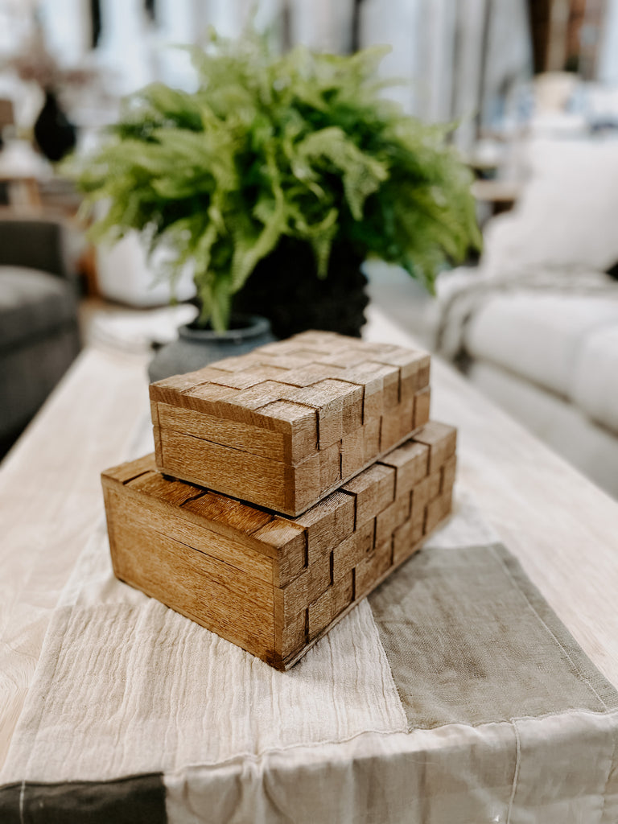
25 cm of clearance, enough for the green fern plant at (278,168)?
[A] No [B] Yes

[A]

Could you figure out which of the green fern plant at (278,168) and the black ceramic planter at (307,290) is farther away?
[A] the green fern plant [B] the black ceramic planter

[B]

